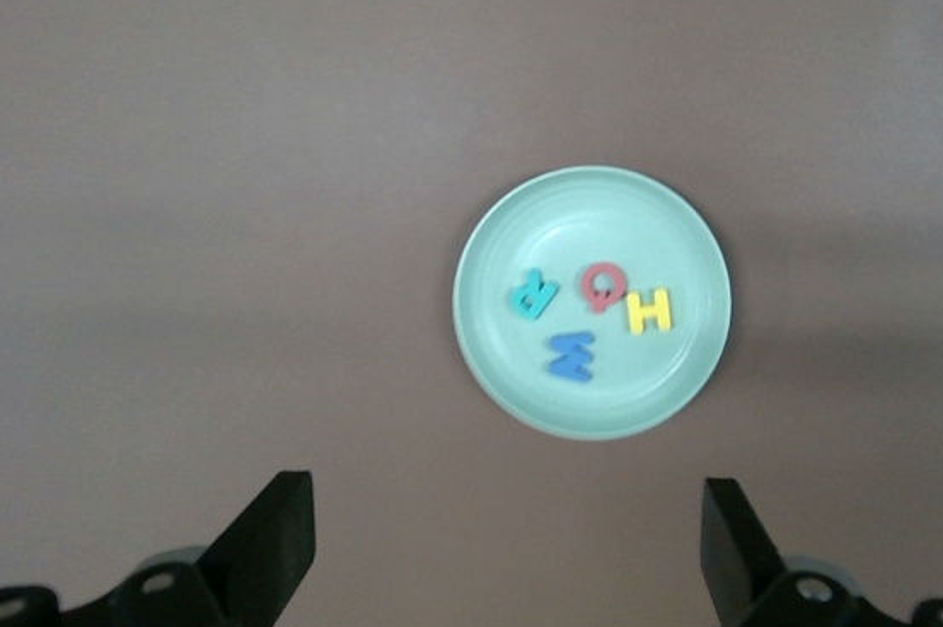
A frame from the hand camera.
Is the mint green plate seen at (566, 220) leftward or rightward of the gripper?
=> right
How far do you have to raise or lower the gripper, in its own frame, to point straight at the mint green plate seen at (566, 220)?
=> 6.3 centimetres up
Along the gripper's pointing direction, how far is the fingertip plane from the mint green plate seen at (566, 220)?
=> 33.2 centimetres
